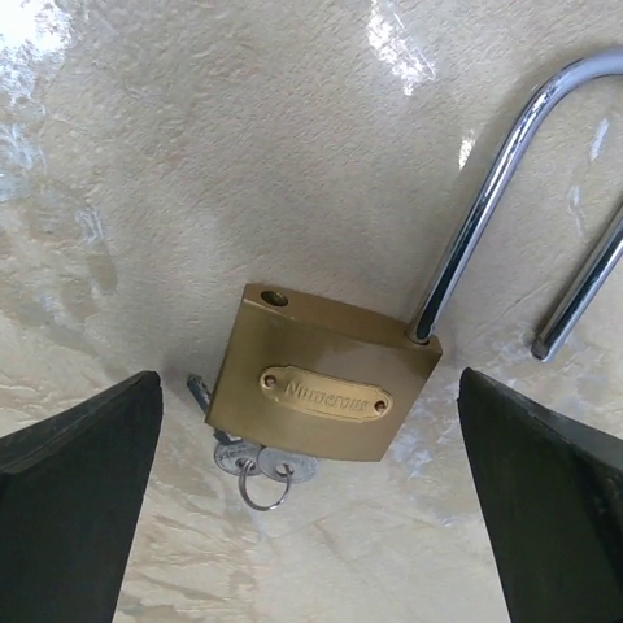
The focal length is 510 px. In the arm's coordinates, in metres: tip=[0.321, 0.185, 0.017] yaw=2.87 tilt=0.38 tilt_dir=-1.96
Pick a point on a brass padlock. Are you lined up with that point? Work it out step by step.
Brass padlock: pixel (323, 388)
Spot straight below the gripper: (309, 380)
Gap right in the image: about 0.003 m
Gap up in the image: about 0.004 m
Image right, in the arm's axes = (cos(yaw), sin(yaw)) = (cos(2.87), sin(2.87)) = (-0.963, 0.268)
Image up, in the arm's axes = (-sin(yaw), cos(yaw)) = (-0.268, -0.963)
Move = gap right * image right + gap up * image up = 0.003 * (-0.963, 0.268) + 0.004 * (-0.268, -0.963) = (-0.004, -0.003) m
New position = tip + move = (0.321, 0.185) + (-0.004, -0.003) = (0.317, 0.182) m
Distance to move = sqrt((-0.004)^2 + (-0.003)^2) = 0.005 m
Lined up (within 0.02 m)? 0.005 < 0.02, so yes
